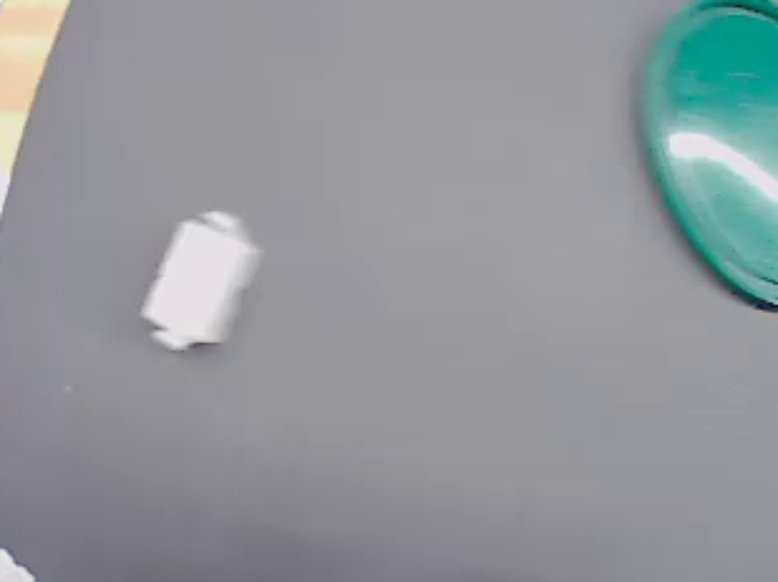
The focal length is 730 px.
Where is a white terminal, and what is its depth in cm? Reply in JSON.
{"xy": [207, 265], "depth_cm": 16.5}
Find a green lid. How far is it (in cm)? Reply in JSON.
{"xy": [761, 139], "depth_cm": 15.8}
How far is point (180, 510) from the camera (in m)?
0.17
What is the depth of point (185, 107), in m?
0.18
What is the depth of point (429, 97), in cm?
17.4
